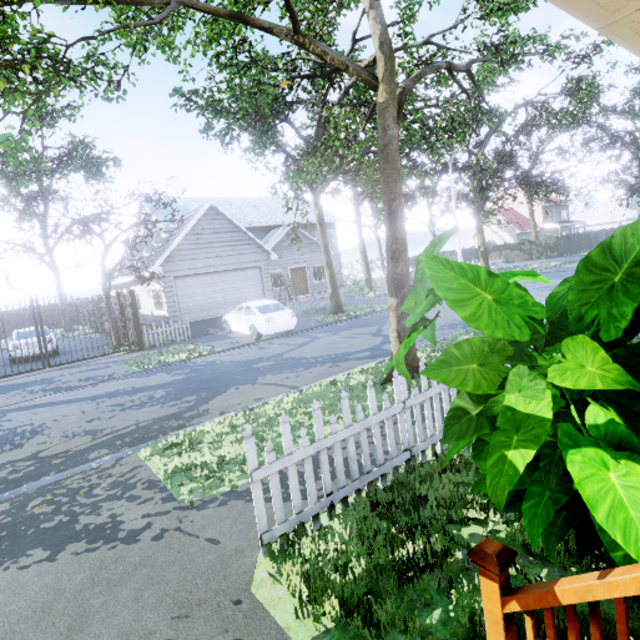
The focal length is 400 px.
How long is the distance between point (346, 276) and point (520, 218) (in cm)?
2379

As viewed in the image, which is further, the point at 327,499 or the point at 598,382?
the point at 327,499

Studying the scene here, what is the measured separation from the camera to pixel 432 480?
4.56 m

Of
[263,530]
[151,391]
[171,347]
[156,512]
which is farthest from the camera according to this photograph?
[171,347]

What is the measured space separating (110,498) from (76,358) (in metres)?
14.3

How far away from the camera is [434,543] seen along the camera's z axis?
3576 millimetres

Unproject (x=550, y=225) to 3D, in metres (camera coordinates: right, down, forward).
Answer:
(29.30, -12.17, 49.51)

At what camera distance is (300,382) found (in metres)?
9.70

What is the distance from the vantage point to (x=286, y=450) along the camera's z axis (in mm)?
3831

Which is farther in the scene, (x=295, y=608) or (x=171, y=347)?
(x=171, y=347)

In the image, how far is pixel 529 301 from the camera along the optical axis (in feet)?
4.84

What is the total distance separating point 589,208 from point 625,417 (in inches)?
3019

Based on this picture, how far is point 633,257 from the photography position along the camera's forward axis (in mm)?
1384

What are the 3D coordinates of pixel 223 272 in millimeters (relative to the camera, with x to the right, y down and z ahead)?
(-5230, -2656, 21690)

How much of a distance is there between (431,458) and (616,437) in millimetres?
3914

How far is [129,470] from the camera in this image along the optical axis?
20.3 ft

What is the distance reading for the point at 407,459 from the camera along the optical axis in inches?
190

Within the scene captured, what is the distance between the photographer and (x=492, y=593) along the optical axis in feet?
5.69

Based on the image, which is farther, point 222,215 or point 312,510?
point 222,215

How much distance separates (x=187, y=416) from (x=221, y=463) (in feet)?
10.0

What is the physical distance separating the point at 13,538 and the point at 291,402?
4628 millimetres

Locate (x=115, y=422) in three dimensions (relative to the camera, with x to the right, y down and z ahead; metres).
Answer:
(-4.34, 2.13, 8.71)

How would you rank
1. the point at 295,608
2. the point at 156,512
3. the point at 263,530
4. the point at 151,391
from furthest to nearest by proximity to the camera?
the point at 151,391 → the point at 156,512 → the point at 263,530 → the point at 295,608
